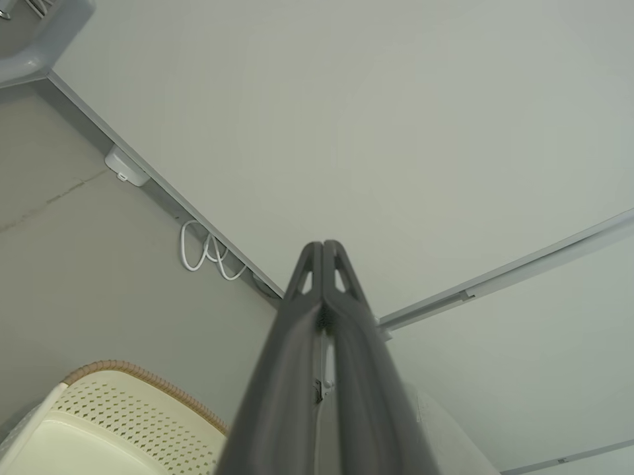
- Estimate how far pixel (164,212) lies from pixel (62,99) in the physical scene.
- Estimated: 31.5cm.
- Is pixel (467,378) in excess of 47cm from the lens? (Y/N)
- Y.
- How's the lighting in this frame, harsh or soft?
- It's soft and rather dim, with no harsh shadows.
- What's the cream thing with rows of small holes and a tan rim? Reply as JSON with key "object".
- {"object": "basket"}
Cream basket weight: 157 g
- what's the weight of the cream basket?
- 157 g
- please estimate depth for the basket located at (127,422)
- 46.6cm or so.
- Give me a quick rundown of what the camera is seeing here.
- The grey gripper fingers point up from the bottom centre, over a mostly empty scene of large pale panels with grey edges. A cream basket with a tan rim sits at the lower left on a grey surface. A looped white cable and a small white fitting are next to the panel edge on the left.
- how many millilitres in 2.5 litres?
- 2.5 litres is 2500 millilitres.
